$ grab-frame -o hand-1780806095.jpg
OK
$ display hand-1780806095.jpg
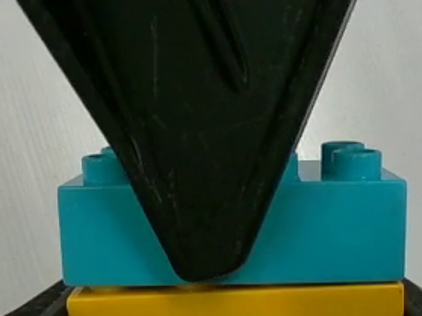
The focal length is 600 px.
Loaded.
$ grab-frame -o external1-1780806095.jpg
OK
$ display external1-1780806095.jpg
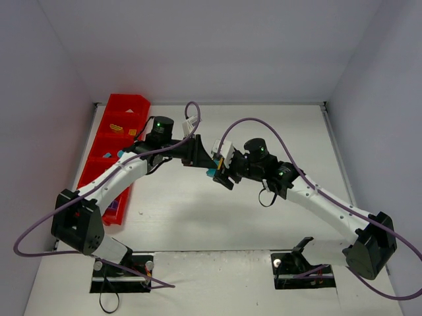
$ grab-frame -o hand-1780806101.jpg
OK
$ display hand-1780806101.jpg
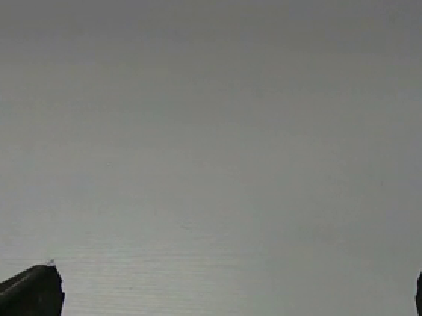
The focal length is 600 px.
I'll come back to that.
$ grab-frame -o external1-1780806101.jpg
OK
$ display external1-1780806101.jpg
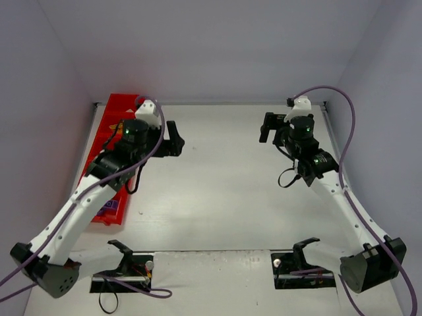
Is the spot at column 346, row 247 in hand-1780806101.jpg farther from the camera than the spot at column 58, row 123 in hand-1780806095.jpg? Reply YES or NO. YES.
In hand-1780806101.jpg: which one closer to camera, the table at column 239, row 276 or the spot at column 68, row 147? The table at column 239, row 276.
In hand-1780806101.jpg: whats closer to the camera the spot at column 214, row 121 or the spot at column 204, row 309 The spot at column 204, row 309.
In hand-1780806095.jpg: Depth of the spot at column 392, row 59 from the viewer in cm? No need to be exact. 39 centimeters.
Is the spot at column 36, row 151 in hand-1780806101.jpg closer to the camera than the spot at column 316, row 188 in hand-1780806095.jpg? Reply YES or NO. NO.
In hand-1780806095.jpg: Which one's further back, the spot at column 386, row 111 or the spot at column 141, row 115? The spot at column 386, row 111.
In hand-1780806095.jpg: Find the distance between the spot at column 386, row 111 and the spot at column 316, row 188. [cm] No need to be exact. 29 centimeters.
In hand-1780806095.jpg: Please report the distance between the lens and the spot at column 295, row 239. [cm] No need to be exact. 11 centimeters.
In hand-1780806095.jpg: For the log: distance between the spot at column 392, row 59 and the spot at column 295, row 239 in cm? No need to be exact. 31 centimeters.
